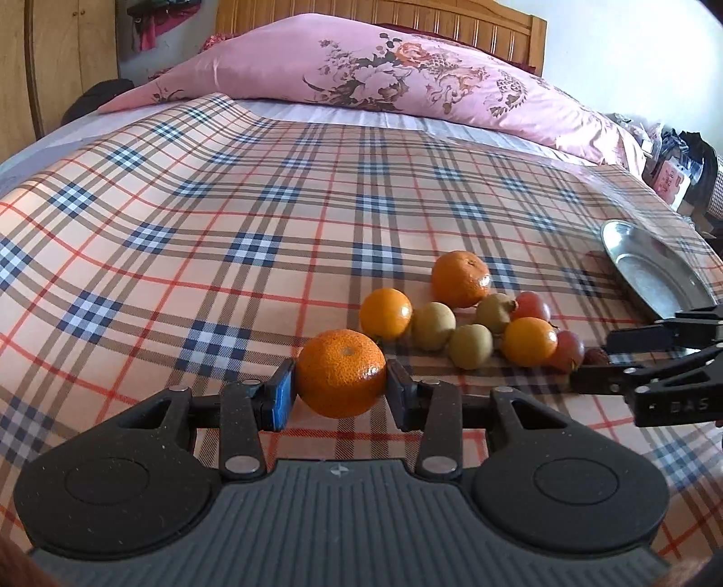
Q1. Estimate depth: the spot at pixel (102, 64). Tell me briefly.
A1. The spot at pixel (102, 64) sits 132.3 centimeters from the camera.

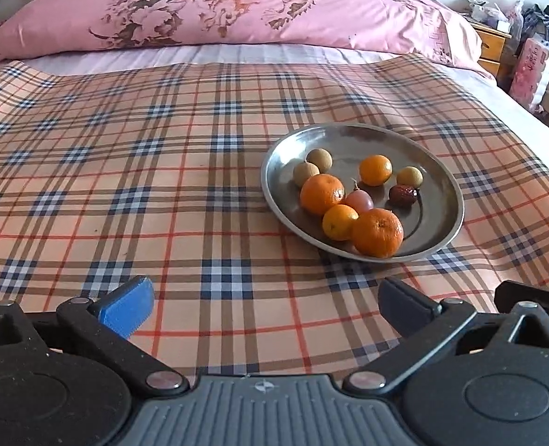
Q2. Estimate depth: the spot at pixel (200, 24). Tell me briefly.
A2. The spot at pixel (200, 24) sits 72.1 centimeters from the camera.

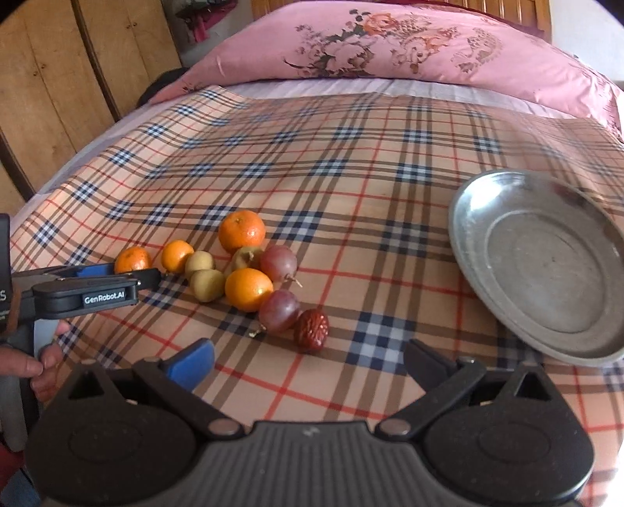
Q3. Estimate depth: the spot at pixel (302, 73). Tell me briefly.
A3. The spot at pixel (302, 73) sits 65.7 centimeters from the camera.

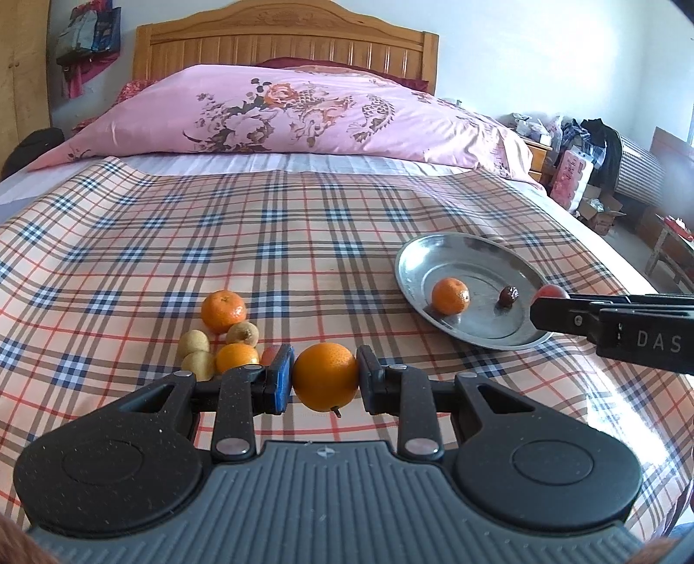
Q4. Estimate depth: the spot at pixel (243, 134). Tell me briefly.
A4. The spot at pixel (243, 134) sits 75.7 centimeters from the camera.

